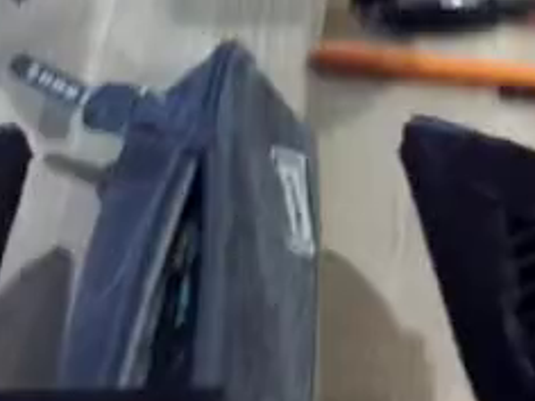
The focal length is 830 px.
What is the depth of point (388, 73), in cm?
35.7
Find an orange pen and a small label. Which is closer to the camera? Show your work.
Orange pen: pixel (341, 57), depth ≈ 35.3 cm
Small label: pixel (289, 161), depth ≈ 29.5 cm
Depths: 29.5 < 35.3
Answer: small label
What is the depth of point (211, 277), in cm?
23.5
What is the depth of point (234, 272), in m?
0.237
